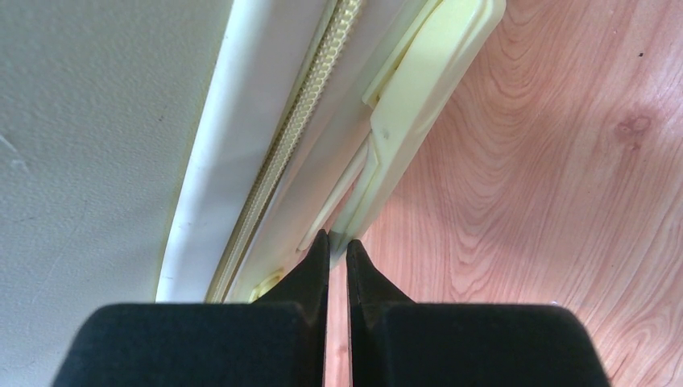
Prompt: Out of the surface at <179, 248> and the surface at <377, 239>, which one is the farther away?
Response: the surface at <377, 239>

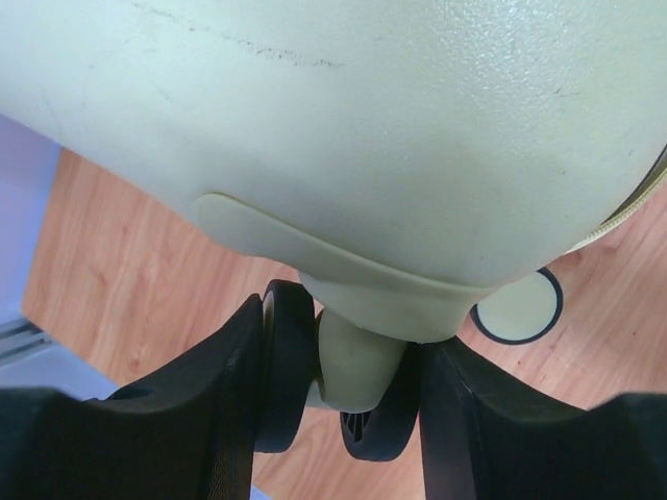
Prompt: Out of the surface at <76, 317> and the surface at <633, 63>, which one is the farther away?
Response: the surface at <76, 317>

